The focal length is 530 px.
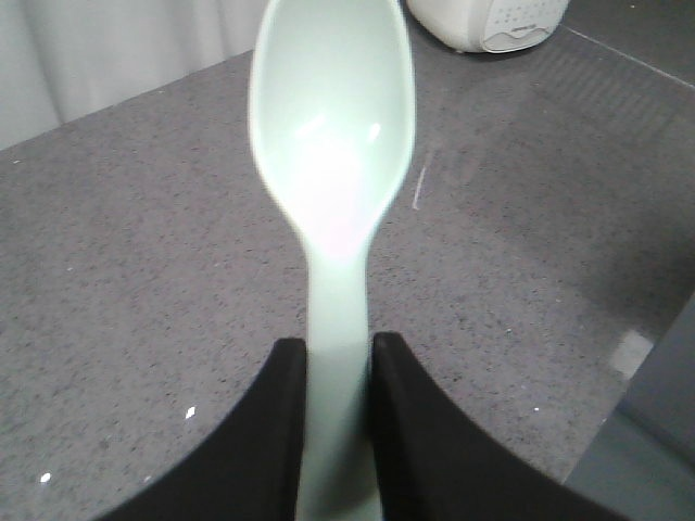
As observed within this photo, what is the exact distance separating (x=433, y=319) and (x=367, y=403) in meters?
0.394

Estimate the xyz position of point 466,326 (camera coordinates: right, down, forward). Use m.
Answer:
(0.120, 0.082, 0.498)

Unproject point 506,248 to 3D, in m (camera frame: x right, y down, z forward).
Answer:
(0.179, 0.011, 0.566)

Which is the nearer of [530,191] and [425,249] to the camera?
[425,249]

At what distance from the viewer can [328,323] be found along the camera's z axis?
11.1 centimetres

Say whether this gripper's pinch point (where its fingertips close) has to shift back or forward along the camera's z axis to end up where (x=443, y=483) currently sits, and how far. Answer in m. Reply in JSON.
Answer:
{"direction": "back", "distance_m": 0.054}

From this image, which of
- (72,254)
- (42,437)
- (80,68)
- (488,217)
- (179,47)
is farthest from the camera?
(179,47)

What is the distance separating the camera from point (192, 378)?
0.450m

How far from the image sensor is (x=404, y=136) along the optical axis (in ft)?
0.480

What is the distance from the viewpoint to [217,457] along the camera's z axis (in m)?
0.073

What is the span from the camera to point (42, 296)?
1.610 feet

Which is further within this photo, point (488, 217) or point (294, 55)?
point (488, 217)

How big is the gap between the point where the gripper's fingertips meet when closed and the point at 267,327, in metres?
0.373

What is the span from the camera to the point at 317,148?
0.153m

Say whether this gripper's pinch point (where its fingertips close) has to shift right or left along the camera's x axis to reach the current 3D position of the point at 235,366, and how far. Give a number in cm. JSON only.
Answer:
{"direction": "left", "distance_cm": 8.6}

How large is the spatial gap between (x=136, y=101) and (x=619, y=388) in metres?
0.623

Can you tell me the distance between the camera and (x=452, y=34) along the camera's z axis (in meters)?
0.778

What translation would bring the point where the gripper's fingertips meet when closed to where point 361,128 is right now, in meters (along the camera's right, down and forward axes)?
(0.007, -0.061, 0.034)

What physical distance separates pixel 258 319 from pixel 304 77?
36.3cm

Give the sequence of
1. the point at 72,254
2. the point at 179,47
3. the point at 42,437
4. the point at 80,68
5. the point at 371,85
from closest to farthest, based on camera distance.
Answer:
1. the point at 371,85
2. the point at 42,437
3. the point at 72,254
4. the point at 80,68
5. the point at 179,47

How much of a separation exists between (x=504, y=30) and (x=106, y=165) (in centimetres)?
55.5

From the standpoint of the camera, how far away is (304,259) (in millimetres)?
537

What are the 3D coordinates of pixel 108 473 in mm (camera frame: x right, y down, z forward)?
(-167, 173, 397)

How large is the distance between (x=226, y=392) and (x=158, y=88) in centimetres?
44.2

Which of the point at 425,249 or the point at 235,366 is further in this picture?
the point at 425,249

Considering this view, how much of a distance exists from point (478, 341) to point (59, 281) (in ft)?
1.278

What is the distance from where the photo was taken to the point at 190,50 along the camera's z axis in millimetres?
720
